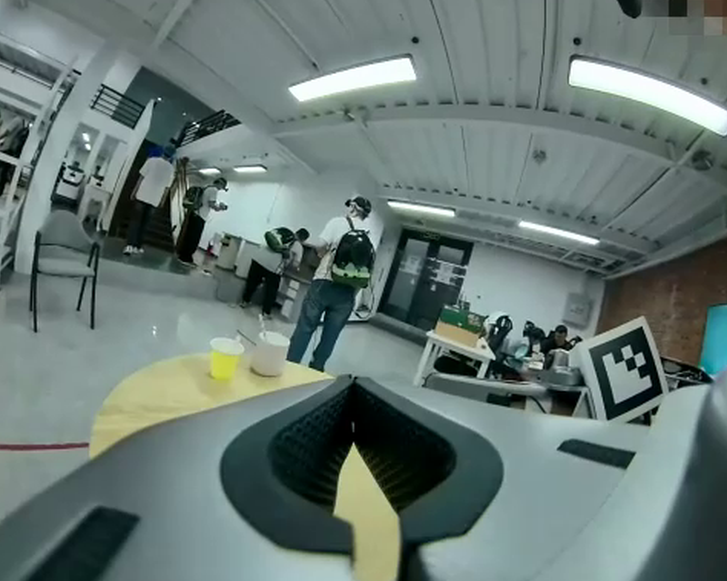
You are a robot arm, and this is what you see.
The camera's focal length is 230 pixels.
Operator: Next: depth of the spot at (287, 128) minus depth of the straw @ (243, 336). I need it in centimeters.
Robot: 44 centimeters.
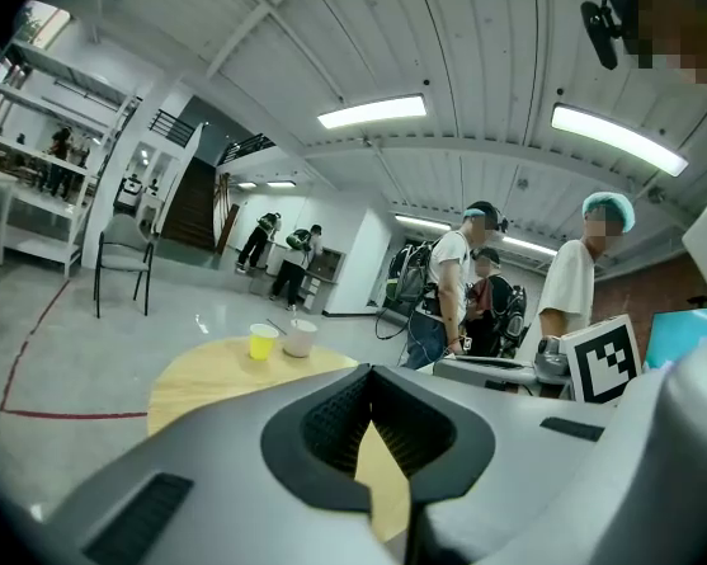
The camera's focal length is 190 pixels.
Operator: Next: depth of the white cup @ (300, 338) minus depth of the yellow cup @ (264, 340). I need it in centimeters.
Robot: 9 centimeters.
